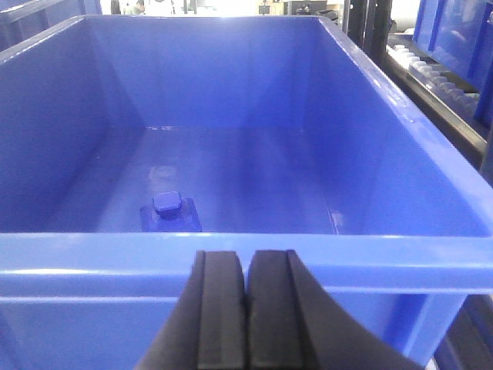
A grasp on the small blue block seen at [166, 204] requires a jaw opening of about 2 centimetres.
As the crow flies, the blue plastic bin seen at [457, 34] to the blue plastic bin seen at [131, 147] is 63 centimetres.
